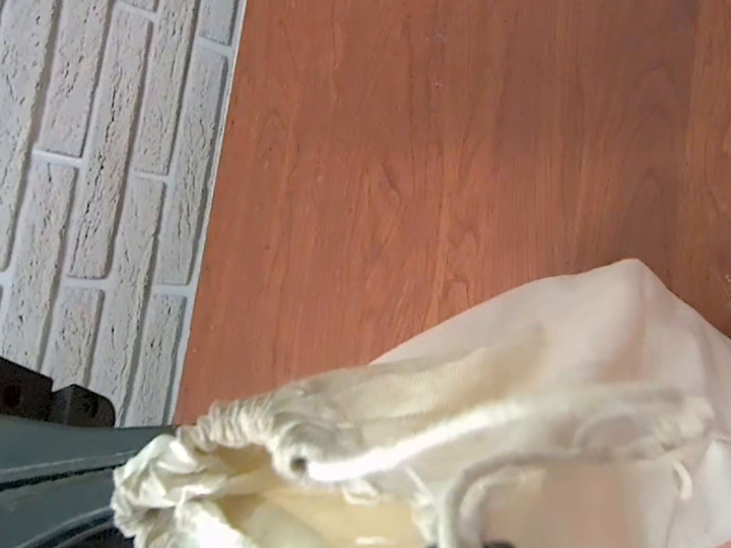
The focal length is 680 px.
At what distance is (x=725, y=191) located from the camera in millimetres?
346

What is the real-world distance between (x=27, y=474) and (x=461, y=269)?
1.136 feet

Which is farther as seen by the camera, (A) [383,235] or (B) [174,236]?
(B) [174,236]

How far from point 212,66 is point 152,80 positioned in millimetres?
73

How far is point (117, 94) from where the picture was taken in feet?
2.489

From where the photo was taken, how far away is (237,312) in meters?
0.697

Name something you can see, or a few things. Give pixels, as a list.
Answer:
- cord (454, 530)

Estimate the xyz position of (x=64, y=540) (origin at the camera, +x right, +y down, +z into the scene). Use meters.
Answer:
(-0.063, 0.053, 0.167)

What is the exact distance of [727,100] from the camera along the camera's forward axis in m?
0.348

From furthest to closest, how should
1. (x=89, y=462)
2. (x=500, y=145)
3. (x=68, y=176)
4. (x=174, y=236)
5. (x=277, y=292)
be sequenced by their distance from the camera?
1. (x=174, y=236)
2. (x=68, y=176)
3. (x=277, y=292)
4. (x=500, y=145)
5. (x=89, y=462)

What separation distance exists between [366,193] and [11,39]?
1.261ft

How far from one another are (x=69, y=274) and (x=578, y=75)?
1.818 ft

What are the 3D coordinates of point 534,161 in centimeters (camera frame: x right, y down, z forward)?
(11.5, -7.1, 44.5)

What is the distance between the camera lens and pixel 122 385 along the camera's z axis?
803 mm

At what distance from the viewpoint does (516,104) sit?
0.462 meters

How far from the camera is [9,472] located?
6.85 inches

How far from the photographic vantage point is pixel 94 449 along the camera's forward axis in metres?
0.170

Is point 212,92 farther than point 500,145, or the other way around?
point 212,92
